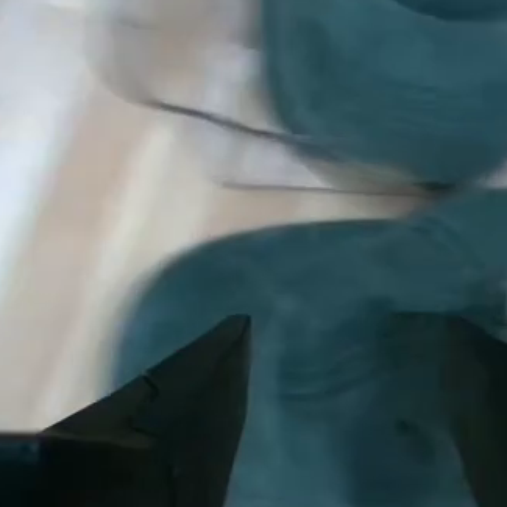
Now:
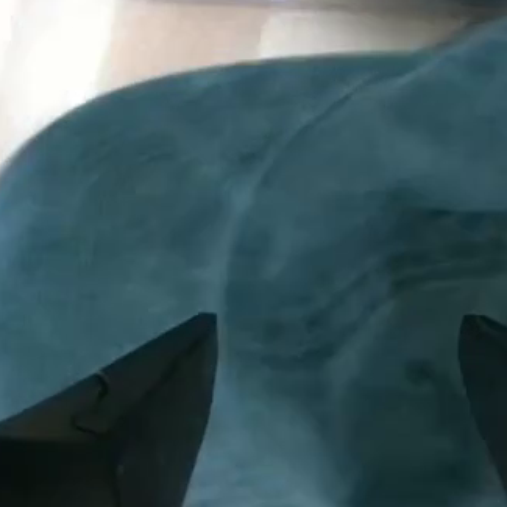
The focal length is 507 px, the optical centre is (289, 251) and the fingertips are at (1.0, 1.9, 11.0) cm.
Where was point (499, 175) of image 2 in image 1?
[434, 291]
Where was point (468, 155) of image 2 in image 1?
[416, 279]
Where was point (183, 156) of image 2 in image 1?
[249, 280]
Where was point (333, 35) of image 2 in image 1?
[341, 207]
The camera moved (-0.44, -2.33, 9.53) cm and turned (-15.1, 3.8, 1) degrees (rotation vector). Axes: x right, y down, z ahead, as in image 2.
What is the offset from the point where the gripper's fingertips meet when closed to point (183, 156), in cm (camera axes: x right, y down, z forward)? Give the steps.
Same point in image 1: (249, 280)
Lens distortion: small
Without the rotation = (249, 280) rotated by (15.1, -3.8, -1) degrees = (213, 146)
Parallax in x = 213 − 183 = 30 px
Pixels from centre = 213 − 289 = -76 px
Depth = (focal length × move right − pixels from centre × move ahead) ÷ parallax = (507 × (-0.44) − (-76) × 9.53) ÷ 30 = (-223.08 − (-724.28)) ÷ 30 = 501.2 ÷ 30 = 16.7 cm
Right of the camera = (x − centre x) × depth ÷ focal length = (183 − 289) × 16.7 ÷ 507 = -3.5 cm
Down from the camera = (y − centre y) × depth ÷ focal length = (156 − 251) × 16.7 ÷ 507 = -3.1 cm
From the fingertips = (right, down, depth) − fingertips = (-3.5, -3.1, 16.7) − (1.0, 1.9, 11.0) = (-4.5, -5.0, 5.7) cm
Would the fingertips close on that exact spot? no
